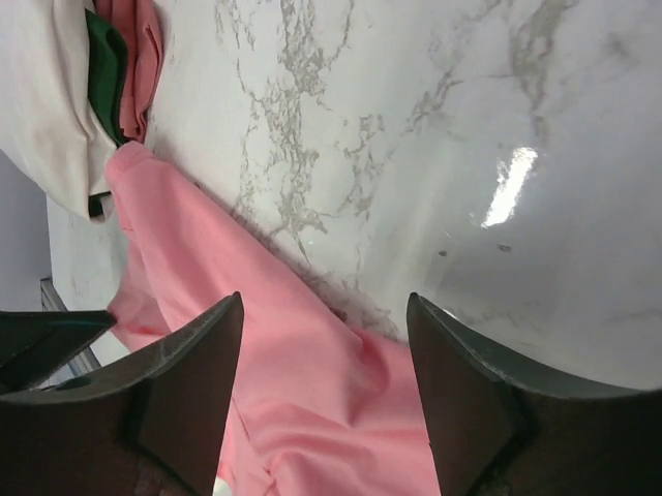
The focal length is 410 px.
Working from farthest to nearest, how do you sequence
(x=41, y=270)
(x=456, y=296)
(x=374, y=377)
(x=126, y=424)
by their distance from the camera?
(x=41, y=270) → (x=374, y=377) → (x=456, y=296) → (x=126, y=424)

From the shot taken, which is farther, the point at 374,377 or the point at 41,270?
the point at 41,270

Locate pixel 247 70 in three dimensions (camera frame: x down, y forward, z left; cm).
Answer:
(-9.1, 20.6, 4.2)

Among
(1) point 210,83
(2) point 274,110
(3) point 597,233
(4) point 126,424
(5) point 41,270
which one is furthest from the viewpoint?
(5) point 41,270

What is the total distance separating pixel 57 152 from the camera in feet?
0.958

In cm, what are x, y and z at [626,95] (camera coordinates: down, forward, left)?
(-4.0, 10.5, -7.8)

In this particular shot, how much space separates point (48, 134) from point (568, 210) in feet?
1.065

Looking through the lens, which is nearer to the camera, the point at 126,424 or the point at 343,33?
the point at 126,424

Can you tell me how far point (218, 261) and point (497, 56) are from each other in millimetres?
173

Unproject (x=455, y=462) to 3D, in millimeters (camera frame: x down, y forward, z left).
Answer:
(51, 96, -30)

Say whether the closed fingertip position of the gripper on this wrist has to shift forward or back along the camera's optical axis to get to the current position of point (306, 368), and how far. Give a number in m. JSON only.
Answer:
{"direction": "forward", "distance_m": 0.038}

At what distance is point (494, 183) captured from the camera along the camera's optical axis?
0.133 meters

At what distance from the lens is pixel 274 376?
20.5cm

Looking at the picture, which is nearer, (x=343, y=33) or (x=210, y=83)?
(x=343, y=33)

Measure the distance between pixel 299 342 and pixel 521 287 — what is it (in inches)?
4.04

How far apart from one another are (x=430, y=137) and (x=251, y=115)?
105 millimetres

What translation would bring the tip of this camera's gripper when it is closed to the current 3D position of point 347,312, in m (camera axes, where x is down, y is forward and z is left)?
(0.009, 0.040, -0.010)

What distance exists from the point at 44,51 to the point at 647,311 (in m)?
0.328

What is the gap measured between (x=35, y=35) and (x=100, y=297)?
277 mm

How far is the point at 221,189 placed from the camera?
0.241m

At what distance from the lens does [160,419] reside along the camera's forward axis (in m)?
0.078

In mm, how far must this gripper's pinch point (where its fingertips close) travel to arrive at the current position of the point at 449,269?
48

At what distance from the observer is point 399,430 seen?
166 mm

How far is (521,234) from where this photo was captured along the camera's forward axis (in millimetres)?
130

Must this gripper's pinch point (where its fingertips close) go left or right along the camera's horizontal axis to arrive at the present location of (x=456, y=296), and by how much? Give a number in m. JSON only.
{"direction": "right", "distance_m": 0.049}

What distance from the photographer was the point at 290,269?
208 mm

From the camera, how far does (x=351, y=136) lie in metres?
0.169
